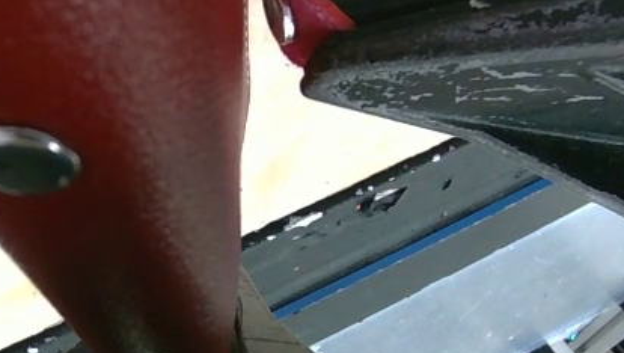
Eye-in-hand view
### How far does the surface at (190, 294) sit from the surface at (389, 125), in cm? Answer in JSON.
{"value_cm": 14.3}

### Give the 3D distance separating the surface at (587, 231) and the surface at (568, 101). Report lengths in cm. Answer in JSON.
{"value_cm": 34.2}

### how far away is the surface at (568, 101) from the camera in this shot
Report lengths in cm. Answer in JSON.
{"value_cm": 9.6}

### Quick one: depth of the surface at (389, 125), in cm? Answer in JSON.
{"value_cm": 20.0}

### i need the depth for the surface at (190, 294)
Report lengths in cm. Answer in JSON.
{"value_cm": 6.4}

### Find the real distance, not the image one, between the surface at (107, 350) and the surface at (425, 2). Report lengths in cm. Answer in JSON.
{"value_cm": 5.7}

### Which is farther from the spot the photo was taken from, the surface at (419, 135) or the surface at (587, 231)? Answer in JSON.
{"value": "surface at (587, 231)"}

